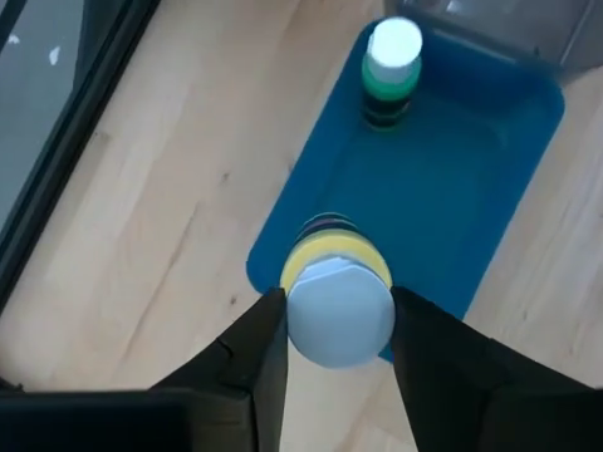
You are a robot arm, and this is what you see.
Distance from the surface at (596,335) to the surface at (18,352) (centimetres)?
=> Looks like 43.7 centimetres.
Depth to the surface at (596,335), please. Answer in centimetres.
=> It's roughly 27.3 centimetres from the lens.
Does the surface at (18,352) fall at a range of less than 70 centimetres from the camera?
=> yes
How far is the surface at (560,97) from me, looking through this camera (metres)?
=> Maybe 0.229 metres.
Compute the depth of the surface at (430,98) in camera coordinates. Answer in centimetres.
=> About 30.4 centimetres from the camera.
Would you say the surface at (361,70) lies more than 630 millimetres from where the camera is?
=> no
